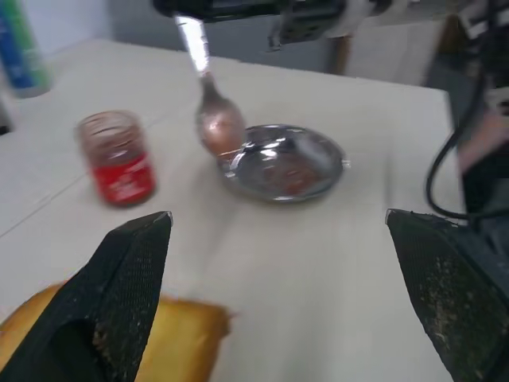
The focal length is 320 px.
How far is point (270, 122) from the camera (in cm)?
43.7
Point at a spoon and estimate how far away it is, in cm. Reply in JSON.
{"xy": [219, 121], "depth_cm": 19.2}
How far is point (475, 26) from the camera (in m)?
0.216
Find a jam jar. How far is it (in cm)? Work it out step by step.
Location: (110, 135)
Edges: (104, 112), (130, 204)
Size in the image = sqrt((130 - 104)^2 + (204 - 112)^2) = 96 px
Real size ≈ 8.8 cm
Depth = focal length * real size / size in the image = 320 * 8.8 / 96 = 29.3 cm
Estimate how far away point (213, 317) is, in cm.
19.9
